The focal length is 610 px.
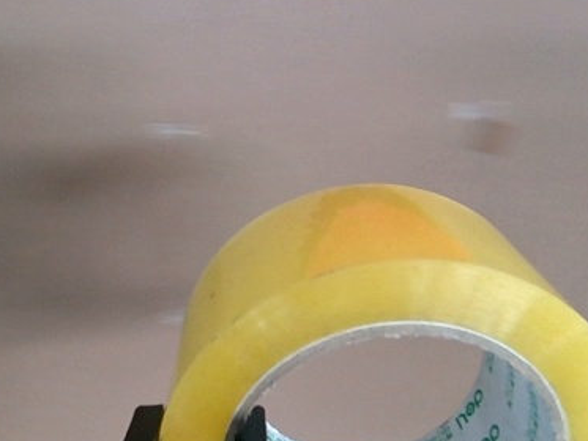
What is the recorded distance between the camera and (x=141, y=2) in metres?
0.325

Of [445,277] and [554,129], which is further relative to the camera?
[554,129]

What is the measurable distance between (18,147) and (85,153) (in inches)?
1.47

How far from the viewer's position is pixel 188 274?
1.302 ft

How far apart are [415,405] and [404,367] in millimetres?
43

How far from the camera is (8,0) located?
300 mm

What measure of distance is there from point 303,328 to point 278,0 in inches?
10.70

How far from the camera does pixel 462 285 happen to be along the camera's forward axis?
125mm

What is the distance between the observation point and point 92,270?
1.219 feet

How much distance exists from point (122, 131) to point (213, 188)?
0.068m

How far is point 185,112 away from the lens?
0.357 meters

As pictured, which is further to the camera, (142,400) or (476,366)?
(476,366)

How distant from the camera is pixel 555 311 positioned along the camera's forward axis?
129mm

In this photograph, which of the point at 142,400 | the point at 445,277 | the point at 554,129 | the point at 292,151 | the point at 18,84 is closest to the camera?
the point at 445,277

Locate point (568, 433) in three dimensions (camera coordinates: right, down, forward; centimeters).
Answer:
(6.1, 4.7, 14.2)

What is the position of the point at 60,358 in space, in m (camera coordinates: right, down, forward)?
(-0.152, 0.090, 0.386)

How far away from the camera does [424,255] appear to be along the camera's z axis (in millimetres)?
124
